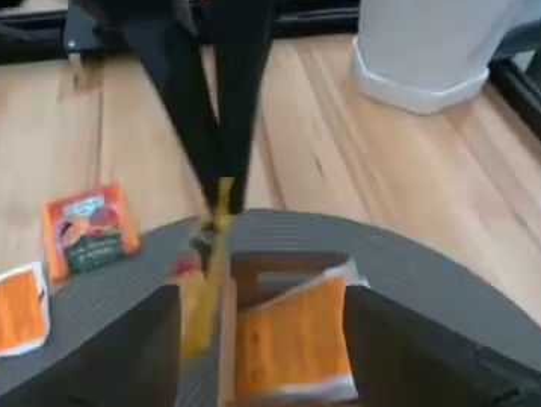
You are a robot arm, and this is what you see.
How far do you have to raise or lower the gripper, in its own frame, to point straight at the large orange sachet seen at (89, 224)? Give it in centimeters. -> 7.6 centimeters down
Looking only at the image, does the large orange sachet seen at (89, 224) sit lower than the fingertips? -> no
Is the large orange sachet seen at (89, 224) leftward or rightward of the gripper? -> left
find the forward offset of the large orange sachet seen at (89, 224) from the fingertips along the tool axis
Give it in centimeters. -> 25.1 centimeters
